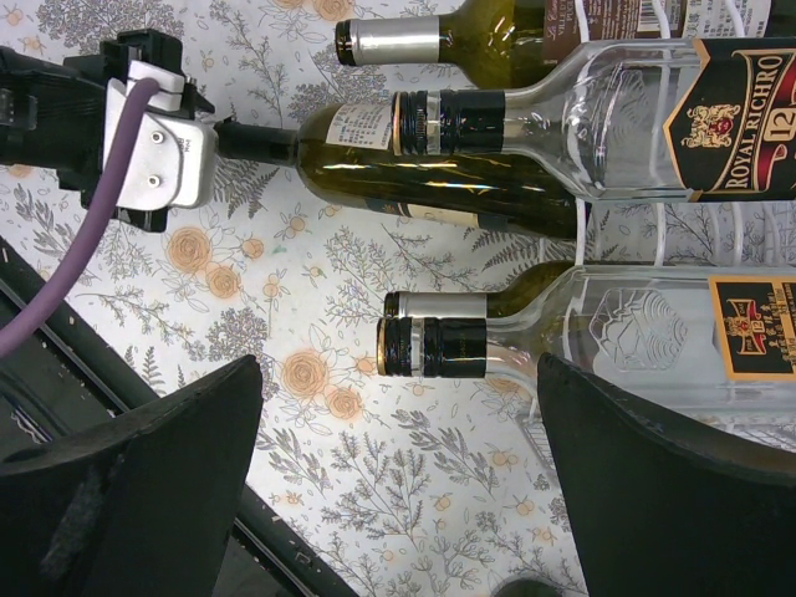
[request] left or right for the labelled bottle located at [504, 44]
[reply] Right.
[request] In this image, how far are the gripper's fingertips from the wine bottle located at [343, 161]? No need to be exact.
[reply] About 9 in.
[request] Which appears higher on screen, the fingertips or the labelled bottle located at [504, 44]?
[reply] The labelled bottle located at [504, 44].
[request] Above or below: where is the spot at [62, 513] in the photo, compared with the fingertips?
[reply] Below.
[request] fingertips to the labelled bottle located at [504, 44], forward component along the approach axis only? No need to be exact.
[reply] Approximately 9 in.
